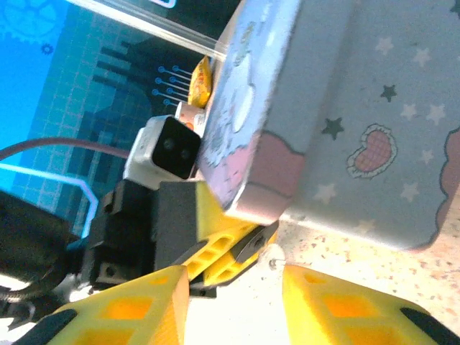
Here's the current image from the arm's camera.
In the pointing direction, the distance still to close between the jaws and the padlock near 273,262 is 104 mm.
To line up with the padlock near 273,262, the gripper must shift right.
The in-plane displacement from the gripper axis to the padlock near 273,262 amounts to 32 mm right and 91 mm down.
